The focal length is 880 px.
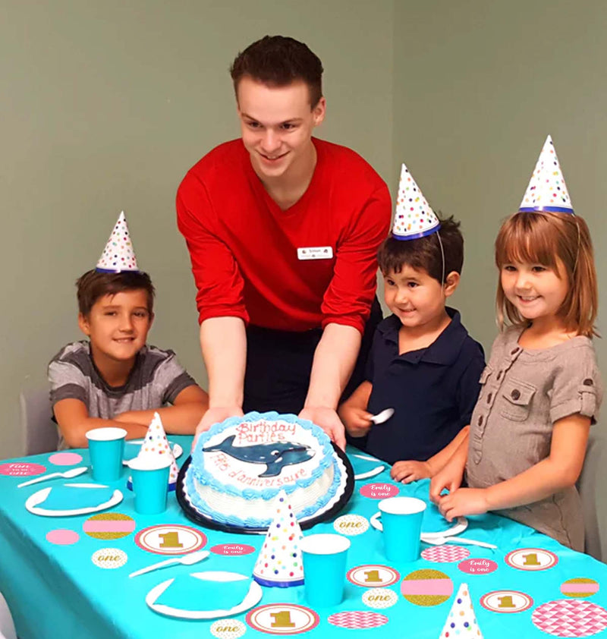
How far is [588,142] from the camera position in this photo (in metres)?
2.87

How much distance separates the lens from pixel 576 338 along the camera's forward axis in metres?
1.59

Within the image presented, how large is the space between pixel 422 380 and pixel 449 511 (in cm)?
54

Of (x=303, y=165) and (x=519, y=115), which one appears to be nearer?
(x=303, y=165)

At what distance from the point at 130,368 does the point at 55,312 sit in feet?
3.08

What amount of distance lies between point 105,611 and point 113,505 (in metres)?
0.39

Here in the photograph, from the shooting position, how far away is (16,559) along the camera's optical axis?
63.3 inches

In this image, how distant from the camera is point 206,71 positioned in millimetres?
3406

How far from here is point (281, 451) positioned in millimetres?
1563

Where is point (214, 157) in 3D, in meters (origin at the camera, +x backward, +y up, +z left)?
(-2.21, 0.41, 0.22)

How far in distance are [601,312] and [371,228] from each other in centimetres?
110

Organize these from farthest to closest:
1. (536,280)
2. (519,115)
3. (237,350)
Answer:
(519,115)
(237,350)
(536,280)

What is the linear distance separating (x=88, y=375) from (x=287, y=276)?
625 mm

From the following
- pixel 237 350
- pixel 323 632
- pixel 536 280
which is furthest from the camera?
pixel 237 350

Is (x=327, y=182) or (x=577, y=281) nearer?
(x=577, y=281)

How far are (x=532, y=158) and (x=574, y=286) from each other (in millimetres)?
1606

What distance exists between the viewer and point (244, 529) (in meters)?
1.48

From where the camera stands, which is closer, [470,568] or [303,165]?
[470,568]

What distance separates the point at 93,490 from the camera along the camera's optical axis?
171 centimetres

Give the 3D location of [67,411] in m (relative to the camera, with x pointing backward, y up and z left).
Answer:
(-2.18, -0.23, 0.58)

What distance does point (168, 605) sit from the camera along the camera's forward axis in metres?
1.23

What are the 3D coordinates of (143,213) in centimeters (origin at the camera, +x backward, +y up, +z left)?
(-338, 41, 62)

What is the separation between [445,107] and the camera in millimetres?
3502
